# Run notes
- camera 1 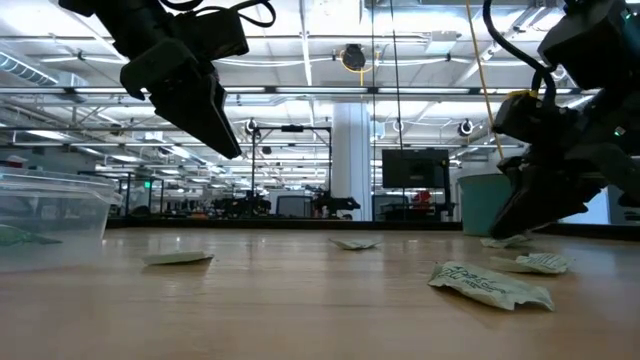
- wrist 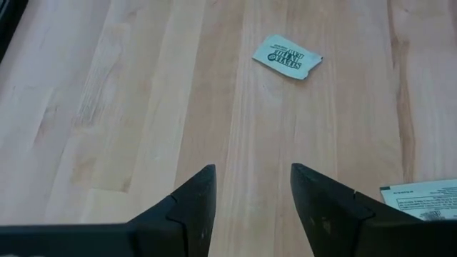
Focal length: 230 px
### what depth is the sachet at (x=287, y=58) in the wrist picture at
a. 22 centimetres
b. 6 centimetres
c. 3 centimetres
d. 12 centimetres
a. 22 centimetres

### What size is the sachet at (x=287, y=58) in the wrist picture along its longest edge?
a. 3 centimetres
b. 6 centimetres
b. 6 centimetres

